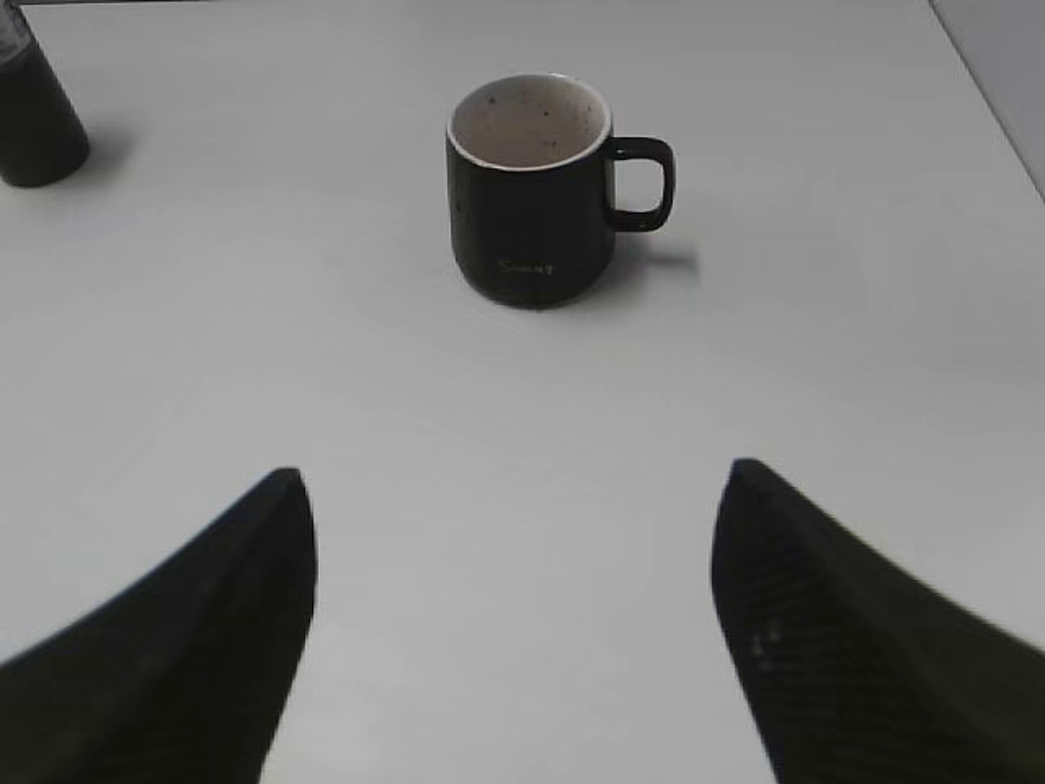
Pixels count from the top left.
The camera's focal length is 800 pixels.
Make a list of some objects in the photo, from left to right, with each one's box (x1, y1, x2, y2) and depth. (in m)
- black cylindrical container: [0, 0, 90, 188], 0.480 m
- black mug: [446, 74, 674, 309], 0.376 m

